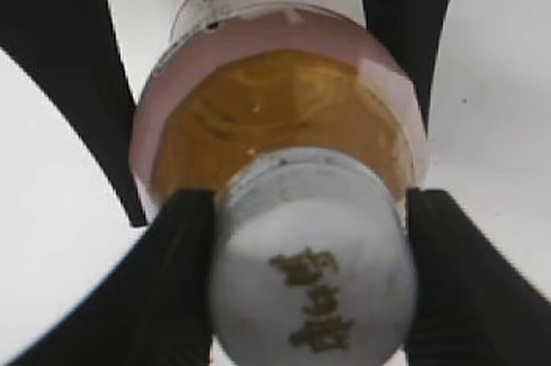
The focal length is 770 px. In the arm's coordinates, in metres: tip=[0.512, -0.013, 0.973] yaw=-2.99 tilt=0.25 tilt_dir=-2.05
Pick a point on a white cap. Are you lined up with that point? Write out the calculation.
White cap: pixel (312, 283)
Going straight down, the gripper lands at: (312, 249)
Offset right in the picture: about -0.003 m
Offset up in the picture: about 0.005 m, after correcting for the viewing angle (in raw pixels, the point is below the landing spot)
Picture right, in the arm's axes = (cos(yaw), sin(yaw)) = (cos(-2.99), sin(-2.99)) = (-0.989, -0.151)
Picture up, in the arm's axes = (-sin(yaw), cos(yaw)) = (0.151, -0.989)
Move = offset right * picture right + offset up * picture up = -0.003 * (-0.989, -0.151) + 0.005 * (0.151, -0.989) = (0.004, -0.004) m
Goal = tip + move = (0.512, -0.013) + (0.004, -0.004) = (0.516, -0.017) m
Distance to move = sqrt(0.004^2 + (-0.004)^2) = 0.006 m
Lined up (within 0.02 m)? 0.006 < 0.02, so yes
